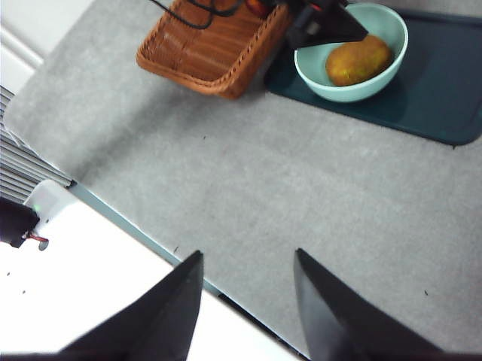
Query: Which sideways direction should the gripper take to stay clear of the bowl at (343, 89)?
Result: left
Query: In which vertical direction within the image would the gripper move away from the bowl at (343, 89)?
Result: down
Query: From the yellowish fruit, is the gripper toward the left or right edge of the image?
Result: left
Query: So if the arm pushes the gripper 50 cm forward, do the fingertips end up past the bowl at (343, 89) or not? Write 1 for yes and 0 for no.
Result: 1
